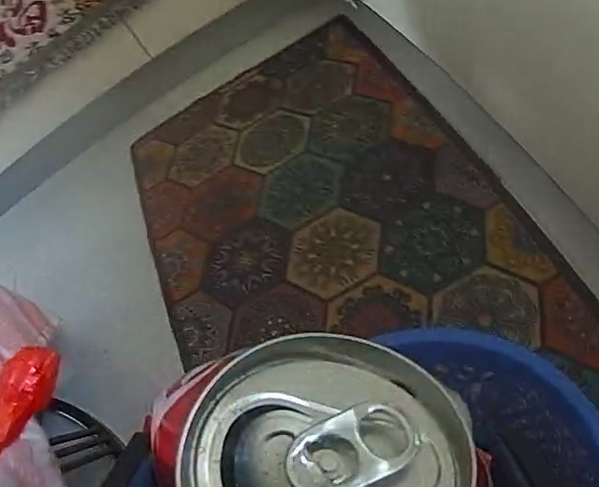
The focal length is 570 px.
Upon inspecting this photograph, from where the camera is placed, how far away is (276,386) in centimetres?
10.5

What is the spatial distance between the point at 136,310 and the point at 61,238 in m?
0.27

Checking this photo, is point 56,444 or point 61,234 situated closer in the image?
point 56,444

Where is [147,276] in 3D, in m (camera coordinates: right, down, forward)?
(-0.221, 0.046, 0.810)

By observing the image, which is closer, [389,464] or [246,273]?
[389,464]

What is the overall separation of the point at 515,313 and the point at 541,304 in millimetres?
30

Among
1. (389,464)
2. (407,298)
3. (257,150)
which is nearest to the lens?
(389,464)

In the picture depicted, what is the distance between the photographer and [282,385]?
10.5 cm

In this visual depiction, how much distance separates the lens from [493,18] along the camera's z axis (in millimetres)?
470

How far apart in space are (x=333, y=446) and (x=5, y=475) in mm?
400

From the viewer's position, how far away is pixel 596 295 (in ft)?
1.78

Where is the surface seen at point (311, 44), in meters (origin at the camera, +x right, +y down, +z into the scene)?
(0.017, -0.345, 0.947)

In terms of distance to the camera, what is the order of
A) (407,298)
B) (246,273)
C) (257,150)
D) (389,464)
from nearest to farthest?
(389,464) < (407,298) < (246,273) < (257,150)

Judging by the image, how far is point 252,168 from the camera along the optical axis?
0.84m

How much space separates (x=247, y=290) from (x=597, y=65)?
497mm

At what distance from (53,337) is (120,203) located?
24.7 centimetres

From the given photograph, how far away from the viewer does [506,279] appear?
594 mm

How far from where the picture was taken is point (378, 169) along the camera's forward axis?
742 mm

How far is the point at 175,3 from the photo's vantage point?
2.940 ft

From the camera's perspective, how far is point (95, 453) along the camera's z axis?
67.6cm

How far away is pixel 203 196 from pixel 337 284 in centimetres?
28.4

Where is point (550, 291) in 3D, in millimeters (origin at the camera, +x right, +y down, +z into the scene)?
(266, 49, 566)
